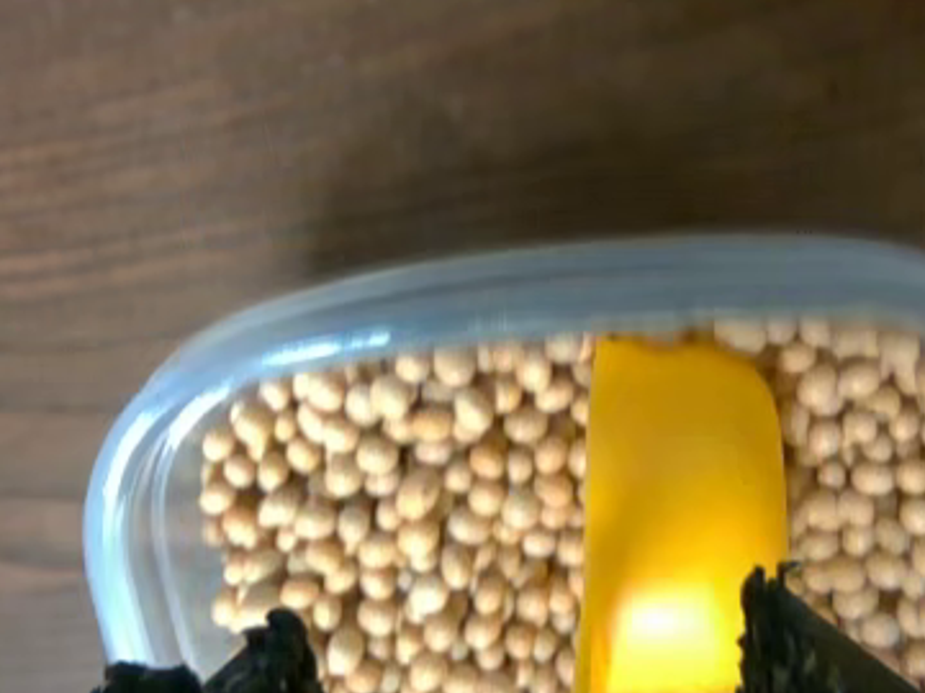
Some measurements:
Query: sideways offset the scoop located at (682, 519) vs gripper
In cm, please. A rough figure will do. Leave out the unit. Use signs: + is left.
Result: -3
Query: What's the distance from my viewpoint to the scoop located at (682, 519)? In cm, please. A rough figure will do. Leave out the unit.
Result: 13
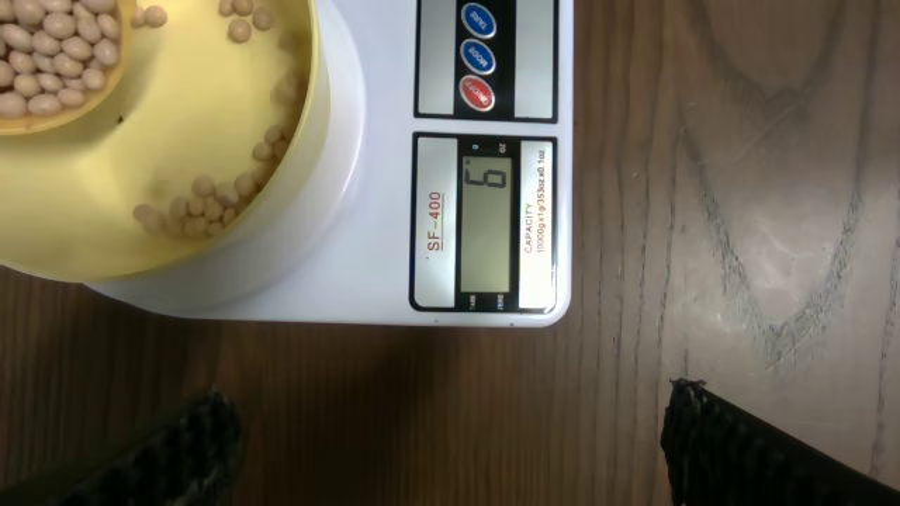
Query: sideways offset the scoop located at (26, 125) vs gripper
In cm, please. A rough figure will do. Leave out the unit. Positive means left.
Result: 13
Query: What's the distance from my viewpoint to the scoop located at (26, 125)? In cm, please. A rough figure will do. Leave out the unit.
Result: 14
